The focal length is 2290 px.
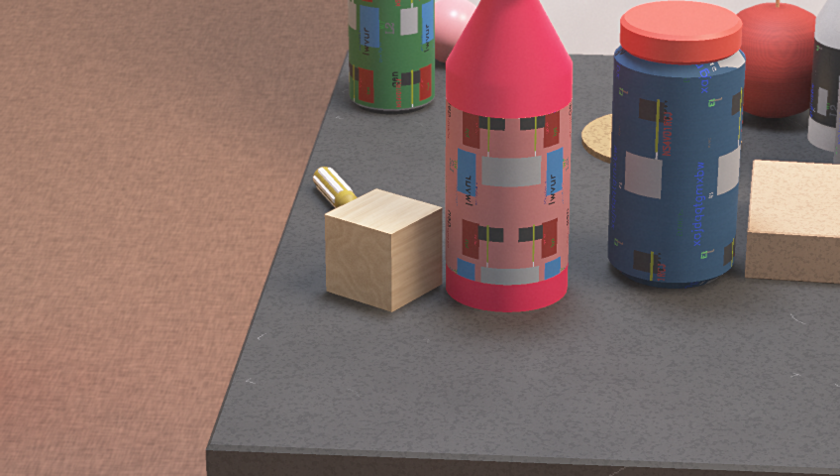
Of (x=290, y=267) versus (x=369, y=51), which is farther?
(x=369, y=51)

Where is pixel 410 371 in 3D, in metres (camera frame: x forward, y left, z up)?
(1.085, 0.004, -0.063)

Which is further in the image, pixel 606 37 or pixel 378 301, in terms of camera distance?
pixel 606 37

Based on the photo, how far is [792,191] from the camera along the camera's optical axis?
1.218m

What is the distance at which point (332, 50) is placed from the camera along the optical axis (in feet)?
13.087

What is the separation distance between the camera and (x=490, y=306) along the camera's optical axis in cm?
114.5

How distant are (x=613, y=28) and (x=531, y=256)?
0.719m

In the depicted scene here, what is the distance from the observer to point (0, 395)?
2.795 metres

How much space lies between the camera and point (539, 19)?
110.6 centimetres

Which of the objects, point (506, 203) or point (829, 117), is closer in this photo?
point (506, 203)

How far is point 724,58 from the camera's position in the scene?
44.31 inches

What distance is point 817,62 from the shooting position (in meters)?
1.337

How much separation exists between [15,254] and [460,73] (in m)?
2.159

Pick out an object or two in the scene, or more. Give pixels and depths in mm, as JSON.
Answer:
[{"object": "jar", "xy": [676, 143], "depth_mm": 1132}]

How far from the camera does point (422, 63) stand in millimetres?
1397

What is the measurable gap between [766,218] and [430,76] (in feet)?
0.968

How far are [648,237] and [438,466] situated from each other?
0.206m

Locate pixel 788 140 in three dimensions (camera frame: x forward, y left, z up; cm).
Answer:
(136.3, -21.9, 5.8)
